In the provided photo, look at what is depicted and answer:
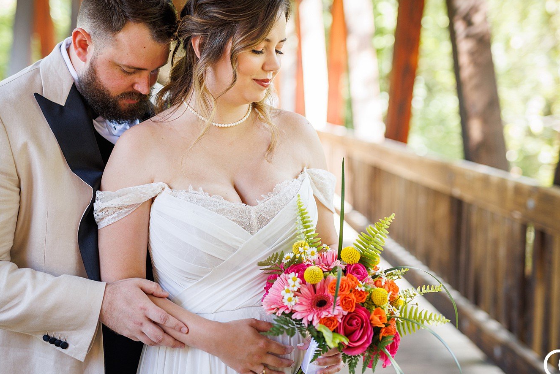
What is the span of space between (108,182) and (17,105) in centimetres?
33

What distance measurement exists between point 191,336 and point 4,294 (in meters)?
0.52

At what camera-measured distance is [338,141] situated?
778 centimetres

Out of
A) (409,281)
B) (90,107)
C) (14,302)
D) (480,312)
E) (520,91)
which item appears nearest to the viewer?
(14,302)

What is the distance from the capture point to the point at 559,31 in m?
10.2

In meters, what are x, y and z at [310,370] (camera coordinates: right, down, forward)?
(0.08, 0.51, 1.62)

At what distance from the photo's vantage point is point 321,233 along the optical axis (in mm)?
1959

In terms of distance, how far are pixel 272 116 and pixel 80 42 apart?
26.9 inches

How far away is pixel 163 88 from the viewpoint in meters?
2.01

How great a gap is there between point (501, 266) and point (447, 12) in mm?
1845

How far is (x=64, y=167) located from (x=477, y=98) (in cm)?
300

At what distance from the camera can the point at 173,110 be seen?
6.22 ft

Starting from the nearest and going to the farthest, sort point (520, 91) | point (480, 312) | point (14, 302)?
point (14, 302)
point (480, 312)
point (520, 91)

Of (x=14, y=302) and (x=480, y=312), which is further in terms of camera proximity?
(x=480, y=312)

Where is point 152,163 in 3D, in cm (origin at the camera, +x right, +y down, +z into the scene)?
(-38, -7, 172)

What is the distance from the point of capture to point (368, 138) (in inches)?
261

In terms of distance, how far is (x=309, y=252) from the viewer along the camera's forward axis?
1.55m

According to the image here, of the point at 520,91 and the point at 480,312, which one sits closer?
the point at 480,312

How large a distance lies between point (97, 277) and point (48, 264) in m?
0.14

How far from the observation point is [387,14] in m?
15.2

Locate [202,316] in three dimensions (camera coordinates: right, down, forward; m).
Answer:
(-0.23, 0.39, 1.75)

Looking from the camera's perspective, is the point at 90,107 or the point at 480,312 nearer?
the point at 90,107

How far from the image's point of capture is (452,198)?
4.33 metres
